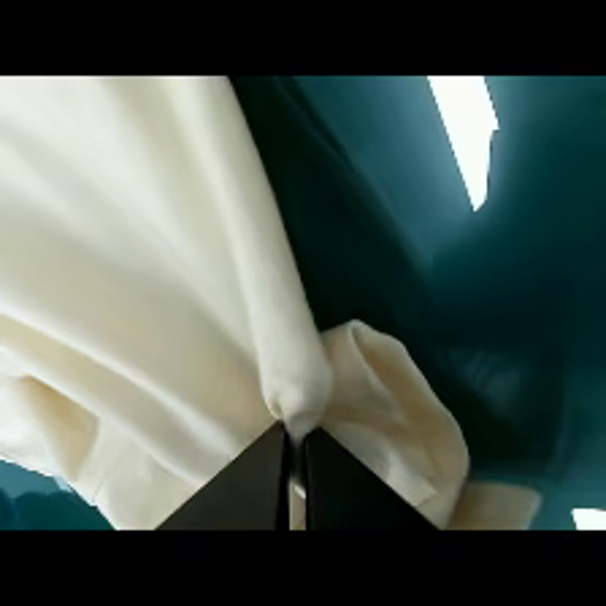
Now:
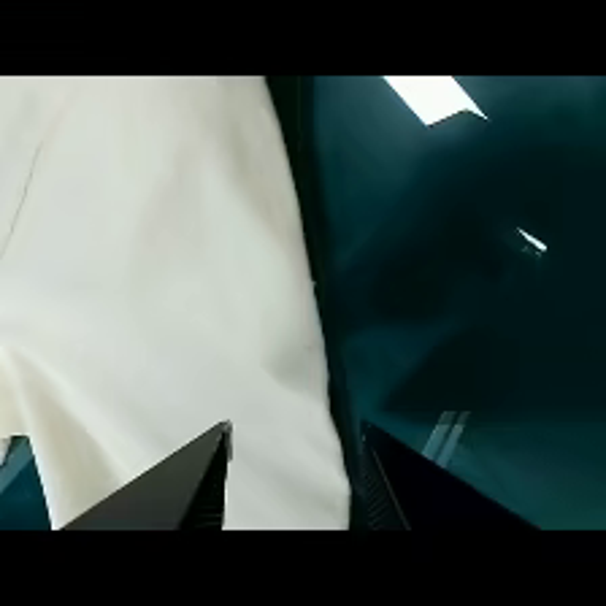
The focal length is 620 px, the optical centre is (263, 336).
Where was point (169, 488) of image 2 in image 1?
on the gripper
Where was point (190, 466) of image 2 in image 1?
on the gripper
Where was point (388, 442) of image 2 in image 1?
on the gripper
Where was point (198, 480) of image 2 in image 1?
on the gripper
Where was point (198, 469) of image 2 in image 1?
on the gripper
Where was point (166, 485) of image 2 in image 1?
on the gripper
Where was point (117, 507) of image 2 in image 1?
on the gripper
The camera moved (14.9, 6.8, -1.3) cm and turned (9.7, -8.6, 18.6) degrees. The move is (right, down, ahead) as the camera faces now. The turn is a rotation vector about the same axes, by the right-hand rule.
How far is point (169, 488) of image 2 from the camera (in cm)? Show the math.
Same point in image 1: it moves with the camera, so can't triangulate
Depth by eye ≈ 14.6 cm
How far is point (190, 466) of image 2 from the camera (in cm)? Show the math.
Same point in image 1: it moves with the camera, so can't triangulate
Depth by eye ≈ 15.9 cm
